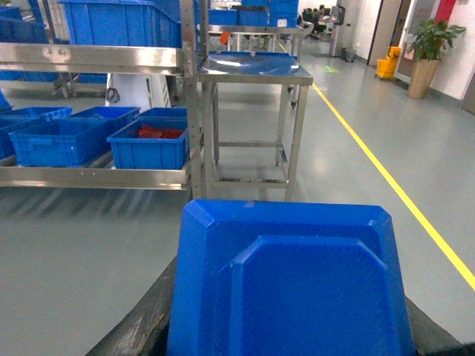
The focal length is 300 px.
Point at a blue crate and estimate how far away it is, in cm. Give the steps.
Pixel: (134, 152)
Edges: (110, 143), (188, 143)
Apparent size = 188 − 110 = 78 px
Real size ≈ 37.4 cm
Distance = focal length × real size ÷ apparent size = 300 × 37.4 ÷ 78 = 143.8 cm
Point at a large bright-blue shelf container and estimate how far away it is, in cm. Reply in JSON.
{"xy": [277, 278], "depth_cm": 6.2}
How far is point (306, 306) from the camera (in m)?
0.063
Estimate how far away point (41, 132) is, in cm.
164.7
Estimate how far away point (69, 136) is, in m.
1.431
